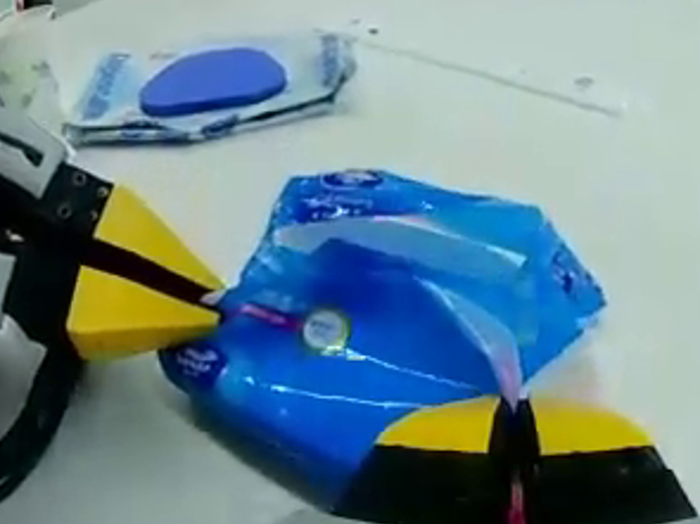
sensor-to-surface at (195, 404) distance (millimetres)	177
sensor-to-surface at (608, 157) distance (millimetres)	265
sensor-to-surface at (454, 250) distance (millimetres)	144
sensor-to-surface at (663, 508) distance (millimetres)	62
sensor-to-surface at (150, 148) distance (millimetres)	305
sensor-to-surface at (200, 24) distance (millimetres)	482
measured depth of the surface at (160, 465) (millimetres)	160
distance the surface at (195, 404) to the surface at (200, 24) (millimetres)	437
